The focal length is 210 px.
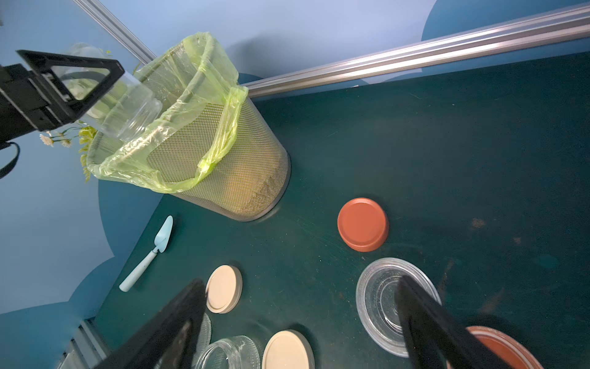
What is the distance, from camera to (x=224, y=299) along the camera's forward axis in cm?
40.7

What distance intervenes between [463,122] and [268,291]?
0.454 m

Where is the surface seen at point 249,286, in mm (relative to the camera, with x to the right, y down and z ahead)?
(-92, 207, 411)

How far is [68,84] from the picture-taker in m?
0.222

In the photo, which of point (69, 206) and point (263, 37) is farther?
point (69, 206)

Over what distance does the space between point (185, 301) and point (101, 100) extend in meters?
0.297

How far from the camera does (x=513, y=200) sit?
28.7 centimetres

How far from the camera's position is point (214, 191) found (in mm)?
365

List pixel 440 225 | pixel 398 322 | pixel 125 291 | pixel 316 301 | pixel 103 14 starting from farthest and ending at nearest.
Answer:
pixel 103 14, pixel 125 291, pixel 316 301, pixel 440 225, pixel 398 322

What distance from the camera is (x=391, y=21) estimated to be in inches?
15.31

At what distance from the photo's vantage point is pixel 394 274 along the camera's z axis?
235mm

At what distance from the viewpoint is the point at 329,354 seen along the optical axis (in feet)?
0.991

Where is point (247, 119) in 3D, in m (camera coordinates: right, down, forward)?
(-0.082, -0.088, 0.358)

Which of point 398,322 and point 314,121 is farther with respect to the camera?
point 314,121

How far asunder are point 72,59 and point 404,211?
0.469 m

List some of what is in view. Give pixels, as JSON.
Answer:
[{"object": "mesh bin", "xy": [242, 178]}, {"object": "squat clear glass jar", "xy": [127, 108]}]

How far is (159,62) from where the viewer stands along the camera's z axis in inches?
16.22

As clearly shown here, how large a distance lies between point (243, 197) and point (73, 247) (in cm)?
56.5
